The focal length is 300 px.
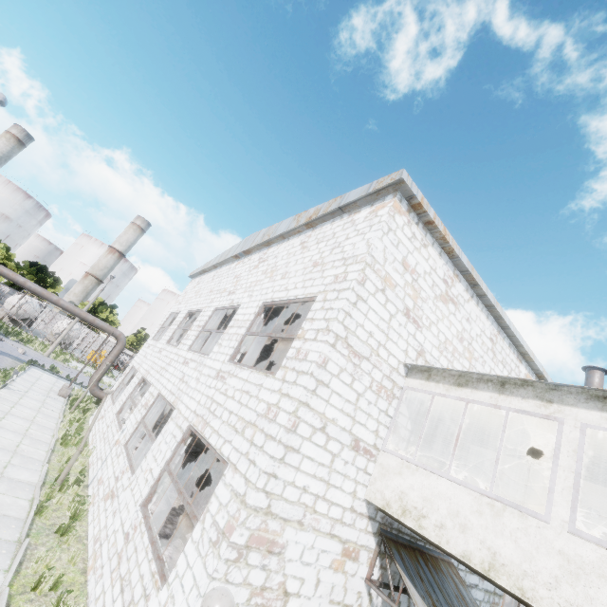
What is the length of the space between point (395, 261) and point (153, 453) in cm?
853

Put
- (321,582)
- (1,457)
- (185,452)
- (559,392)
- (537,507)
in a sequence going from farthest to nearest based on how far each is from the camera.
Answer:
(185,452)
(537,507)
(1,457)
(321,582)
(559,392)

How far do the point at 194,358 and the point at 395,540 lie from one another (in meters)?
8.15

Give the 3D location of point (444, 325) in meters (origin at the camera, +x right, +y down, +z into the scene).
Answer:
(3.88, 0.61, 8.37)

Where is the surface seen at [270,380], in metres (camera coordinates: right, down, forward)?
(-0.70, 1.66, 6.54)

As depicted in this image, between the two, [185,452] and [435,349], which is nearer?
[435,349]

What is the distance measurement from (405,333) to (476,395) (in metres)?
2.02

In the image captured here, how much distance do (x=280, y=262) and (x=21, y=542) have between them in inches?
385

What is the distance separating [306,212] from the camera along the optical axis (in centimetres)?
1084

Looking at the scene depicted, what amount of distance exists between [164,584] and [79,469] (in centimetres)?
958

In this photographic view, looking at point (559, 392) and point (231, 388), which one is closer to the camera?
point (559, 392)

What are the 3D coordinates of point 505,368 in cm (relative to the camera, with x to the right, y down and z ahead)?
(689, 222, 1038)

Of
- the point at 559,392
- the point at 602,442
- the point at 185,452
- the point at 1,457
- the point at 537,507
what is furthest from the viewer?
the point at 185,452

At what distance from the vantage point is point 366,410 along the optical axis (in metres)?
6.50

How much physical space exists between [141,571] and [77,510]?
15.6ft

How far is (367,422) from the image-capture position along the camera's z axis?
6.49m

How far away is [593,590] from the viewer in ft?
12.0

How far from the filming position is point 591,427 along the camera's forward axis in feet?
14.8

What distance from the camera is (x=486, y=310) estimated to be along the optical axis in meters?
9.80

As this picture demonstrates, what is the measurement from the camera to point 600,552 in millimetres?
3779

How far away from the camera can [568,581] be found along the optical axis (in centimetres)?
382

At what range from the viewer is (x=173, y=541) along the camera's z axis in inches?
382

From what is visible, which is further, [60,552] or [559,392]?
[60,552]
